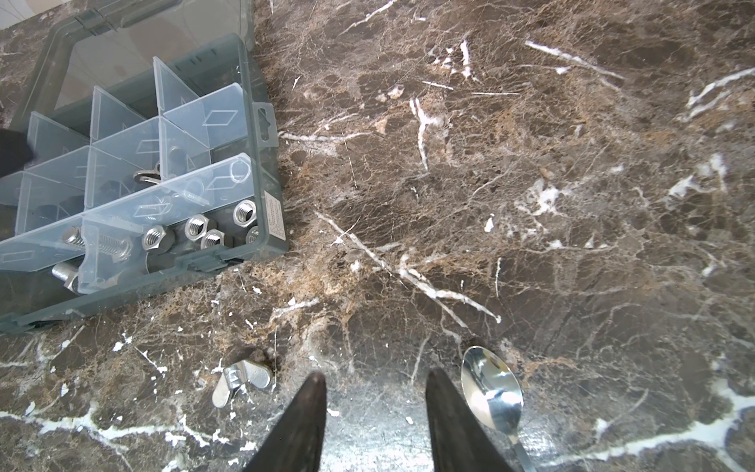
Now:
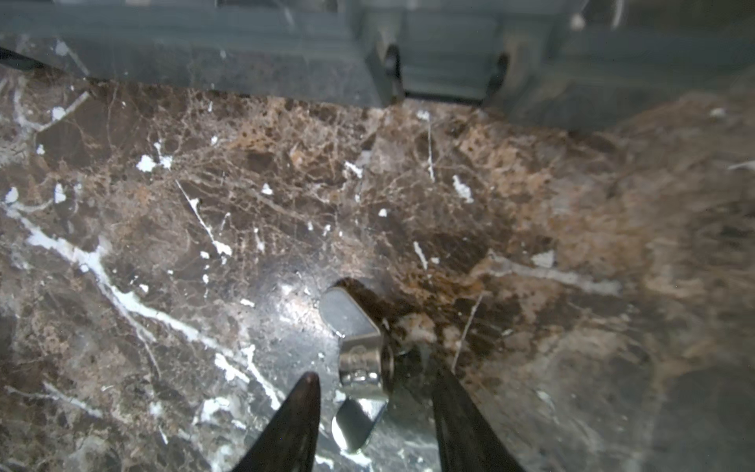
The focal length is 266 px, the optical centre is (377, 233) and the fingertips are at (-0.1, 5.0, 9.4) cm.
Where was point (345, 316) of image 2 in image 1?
[227, 368]
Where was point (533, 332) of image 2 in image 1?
[298, 332]
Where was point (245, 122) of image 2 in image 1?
[166, 304]
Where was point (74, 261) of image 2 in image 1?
[73, 427]
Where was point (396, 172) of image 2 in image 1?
[231, 295]
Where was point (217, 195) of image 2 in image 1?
[156, 343]
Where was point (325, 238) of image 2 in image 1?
[209, 338]
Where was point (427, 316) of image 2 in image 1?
[259, 349]
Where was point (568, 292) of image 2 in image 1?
[303, 310]
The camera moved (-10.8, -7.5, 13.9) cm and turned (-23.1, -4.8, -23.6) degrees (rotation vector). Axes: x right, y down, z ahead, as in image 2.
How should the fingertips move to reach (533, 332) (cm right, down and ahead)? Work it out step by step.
Same point in image 1: (298, 332)
Lens distortion: small
Without the rotation = (298, 332) rotated by (23.1, 4.8, 23.6) degrees = (314, 190)
Disparity in x = 314 - 533 = -219 px
Pixels from centre = 314 - 377 = -63 px
Depth = (focal length * move right - pixels from centre * move ahead) / disparity = (266 * (-10.8) - (-63) * 13.9) / (-219) = (-2872.8 - (-875.7)) / (-219) = -1997.1 / (-219) = 9.1 cm
Right of the camera ~ 5.3 cm
Down from the camera ~ 3.2 cm
From the fingertips = (right, down, depth) - fingertips = (5.3, 3.2, 9.1) - (-0.1, 5.0, 9.4) = (5.4, -1.8, -0.3) cm
If I closed now, would that point be between the fingertips? no
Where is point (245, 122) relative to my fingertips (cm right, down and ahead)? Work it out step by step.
Same point in image 1: (166, 304)
Lens distortion: small
Without the rotation = (166, 304) rotated by (23.1, 4.8, 23.6) degrees = (204, 113)
Disparity in x = 204 - 245 = -41 px
Pixels from centre = 204 - 377 = -173 px
Depth = (focal length * move right - pixels from centre * move ahead) / disparity = (266 * (-10.8) - (-173) * 13.9) / (-41) = (-2872.8 - (-2404.7)) / (-41) = -468.1 / (-41) = 11.4 cm
Right of the camera ~ -5.7 cm
Down from the camera ~ -4.5 cm
From the fingertips = (right, down, depth) - fingertips = (-5.7, -4.5, 11.4) - (-0.1, 5.0, 9.4) = (-5.6, -9.5, 2.0) cm
If I closed now, would that point be between the fingertips? no
